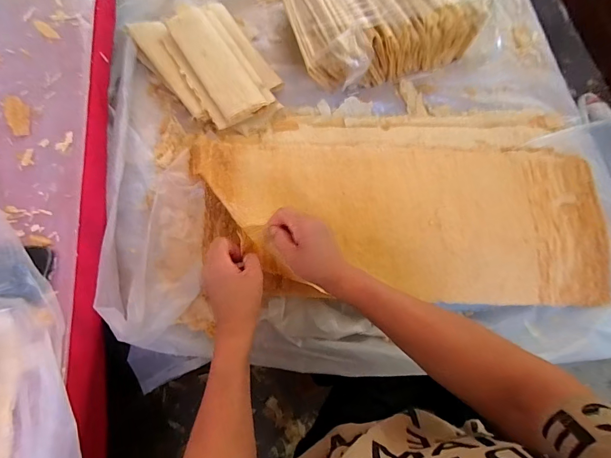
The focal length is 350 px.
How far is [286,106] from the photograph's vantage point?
2.386 ft

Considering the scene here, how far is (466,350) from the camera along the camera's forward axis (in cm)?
34.8

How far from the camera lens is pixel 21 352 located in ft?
1.280

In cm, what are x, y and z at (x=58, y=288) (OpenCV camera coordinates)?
(-31.2, 7.5, 43.1)

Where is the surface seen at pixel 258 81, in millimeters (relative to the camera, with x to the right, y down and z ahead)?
(-92, -286, 691)

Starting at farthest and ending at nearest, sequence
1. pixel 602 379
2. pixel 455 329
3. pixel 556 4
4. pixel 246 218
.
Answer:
pixel 556 4, pixel 602 379, pixel 246 218, pixel 455 329

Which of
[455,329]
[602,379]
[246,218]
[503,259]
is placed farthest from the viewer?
[602,379]

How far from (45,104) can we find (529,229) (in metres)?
0.813

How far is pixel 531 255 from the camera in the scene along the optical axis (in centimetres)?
60.6

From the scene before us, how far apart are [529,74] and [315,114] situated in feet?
1.612

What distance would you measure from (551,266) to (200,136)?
0.635 metres

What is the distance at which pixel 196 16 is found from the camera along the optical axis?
71.1 centimetres

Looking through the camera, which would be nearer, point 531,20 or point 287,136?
point 287,136

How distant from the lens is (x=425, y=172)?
0.634 m

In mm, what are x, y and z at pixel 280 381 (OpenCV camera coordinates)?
(-71, 418, 949)

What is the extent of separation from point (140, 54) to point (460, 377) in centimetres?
77.8

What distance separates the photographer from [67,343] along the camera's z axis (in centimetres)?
41.3

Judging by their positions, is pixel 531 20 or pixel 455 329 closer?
pixel 455 329

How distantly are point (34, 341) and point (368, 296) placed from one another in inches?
15.09

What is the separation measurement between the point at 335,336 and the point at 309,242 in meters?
0.188

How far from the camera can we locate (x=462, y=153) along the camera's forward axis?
66.0 cm

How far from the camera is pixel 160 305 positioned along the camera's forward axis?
20.67 inches

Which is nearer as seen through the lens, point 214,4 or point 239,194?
point 239,194
